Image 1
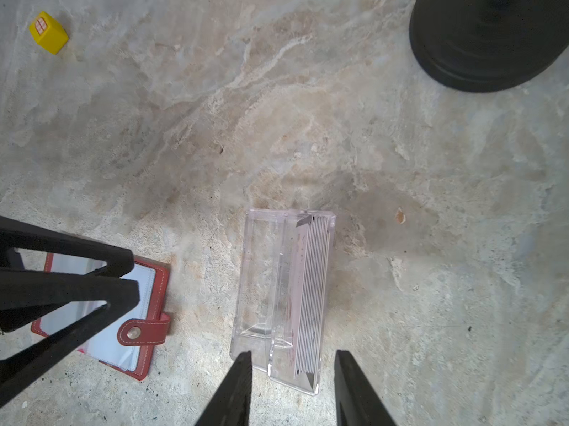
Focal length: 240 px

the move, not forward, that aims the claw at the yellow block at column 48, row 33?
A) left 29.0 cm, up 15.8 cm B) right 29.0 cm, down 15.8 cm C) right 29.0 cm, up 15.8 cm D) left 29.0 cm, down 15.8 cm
A
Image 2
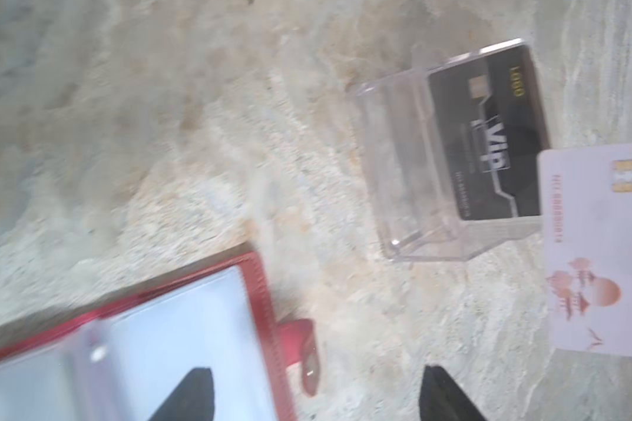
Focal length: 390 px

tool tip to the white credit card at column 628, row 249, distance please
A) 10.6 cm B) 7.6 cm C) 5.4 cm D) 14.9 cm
D
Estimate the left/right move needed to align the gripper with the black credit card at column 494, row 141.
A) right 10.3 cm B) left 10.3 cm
A
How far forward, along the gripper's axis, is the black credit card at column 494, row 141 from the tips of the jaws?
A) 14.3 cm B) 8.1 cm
A
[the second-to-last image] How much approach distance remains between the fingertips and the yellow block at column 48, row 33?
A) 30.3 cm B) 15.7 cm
A
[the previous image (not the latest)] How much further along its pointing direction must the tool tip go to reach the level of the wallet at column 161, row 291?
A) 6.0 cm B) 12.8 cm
B
